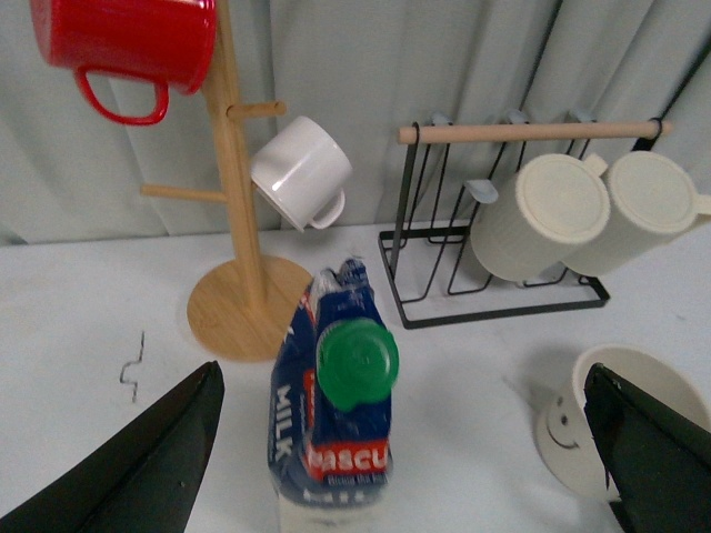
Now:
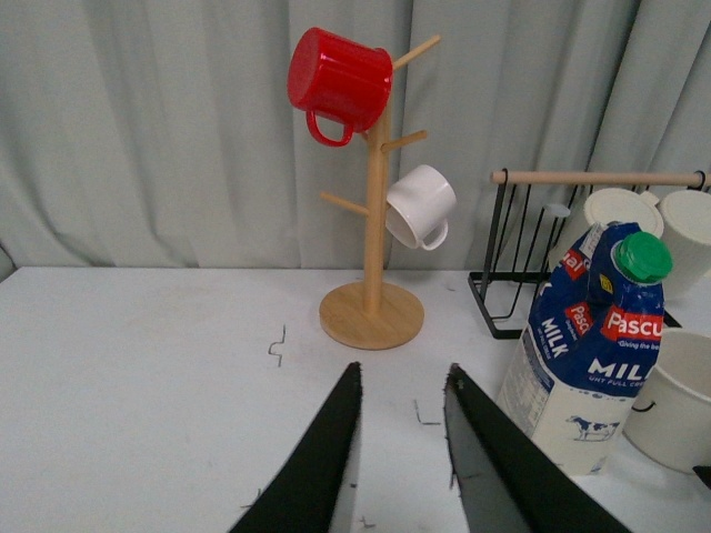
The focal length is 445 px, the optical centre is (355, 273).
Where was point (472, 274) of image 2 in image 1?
[383, 234]
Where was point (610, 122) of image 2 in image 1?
[556, 47]
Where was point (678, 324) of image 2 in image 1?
[606, 294]
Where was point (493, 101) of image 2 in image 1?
[401, 18]
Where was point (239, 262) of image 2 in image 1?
[81, 236]
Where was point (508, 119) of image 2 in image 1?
[422, 42]
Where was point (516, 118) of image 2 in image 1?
[433, 40]
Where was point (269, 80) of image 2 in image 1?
out of view
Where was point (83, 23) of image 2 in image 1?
out of view
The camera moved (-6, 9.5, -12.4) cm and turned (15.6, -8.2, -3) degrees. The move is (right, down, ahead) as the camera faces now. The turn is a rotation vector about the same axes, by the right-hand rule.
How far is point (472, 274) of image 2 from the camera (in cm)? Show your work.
Match in image 1: (383, 234)
Lens distortion: small
Corrected for the turn = (383, 234) rotated by (-15.6, 8.2, 3) degrees = (448, 360)
Parallax in y = 360 - 274 = 86 px
Pixels from centre = 360 - 273 = 87 px
Depth = (focal length * move down - pixels from centre * move ahead) / parallax = (445 * 9.5 - 87 * (-12.4)) / 86 = (4227.5 - (-1078.8)) / 86 = 5306.3 / 86 = 61.7 cm
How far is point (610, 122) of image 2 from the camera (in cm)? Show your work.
Match in image 1: (556, 47)
Lens distortion: small
Corrected for the turn = (556, 47) rotated by (-15.6, 8.2, 3) degrees = (624, 185)
Parallax in y = 185 - 122 = 63 px
Pixels from centre = 185 - 273 = -88 px
Depth = (focal length * move down - pixels from centre * move ahead) / parallax = (445 * 9.5 - (-88) * (-12.4)) / 63 = (4227.5 - 1091.2) / 63 = 3136.3 / 63 = 49.8 cm
